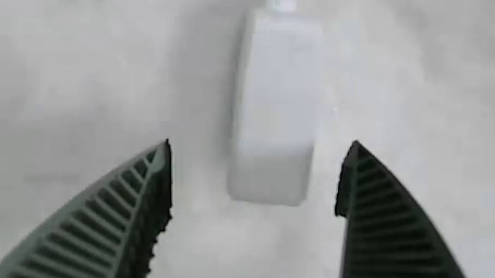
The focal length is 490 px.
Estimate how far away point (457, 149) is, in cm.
15.2
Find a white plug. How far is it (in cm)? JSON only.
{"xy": [277, 98], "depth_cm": 14.7}
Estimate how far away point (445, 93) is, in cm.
14.7
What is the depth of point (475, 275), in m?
0.165
